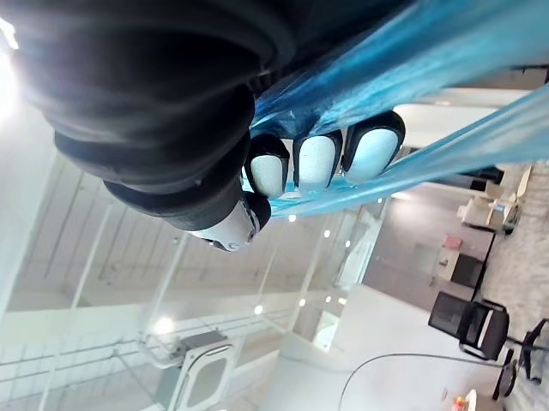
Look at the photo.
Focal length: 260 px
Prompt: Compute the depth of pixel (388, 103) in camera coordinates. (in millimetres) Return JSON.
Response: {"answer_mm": 75}

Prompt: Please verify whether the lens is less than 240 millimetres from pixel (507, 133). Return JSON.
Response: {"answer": true}

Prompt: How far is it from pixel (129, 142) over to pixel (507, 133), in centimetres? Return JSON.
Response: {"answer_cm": 14.4}

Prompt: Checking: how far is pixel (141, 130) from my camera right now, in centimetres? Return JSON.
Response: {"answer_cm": 5.2}

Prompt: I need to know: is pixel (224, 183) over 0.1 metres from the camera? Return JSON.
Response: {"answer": false}

